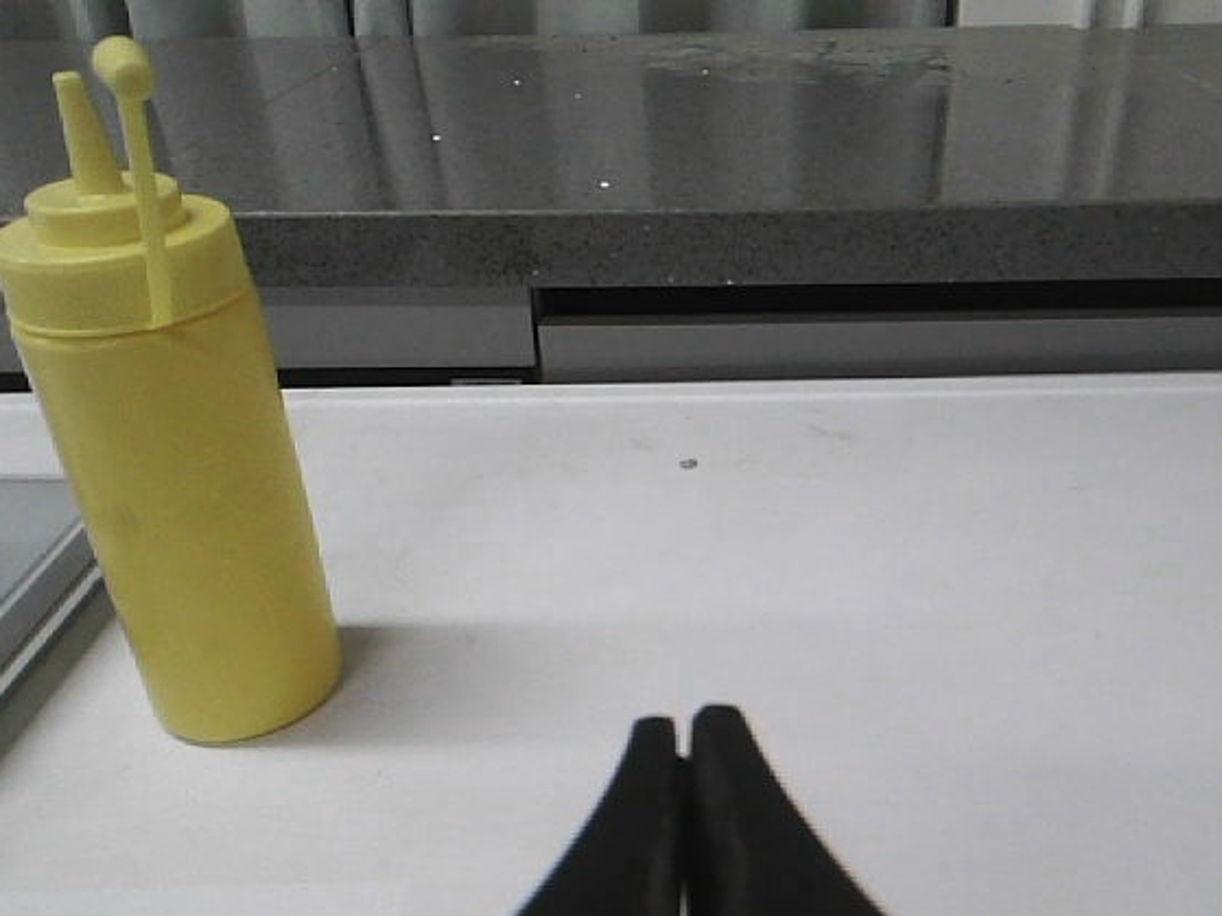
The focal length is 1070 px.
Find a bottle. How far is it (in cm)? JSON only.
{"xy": [132, 300], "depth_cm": 27.7}
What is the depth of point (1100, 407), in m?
0.548
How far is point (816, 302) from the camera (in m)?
0.586
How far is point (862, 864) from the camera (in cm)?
30.7
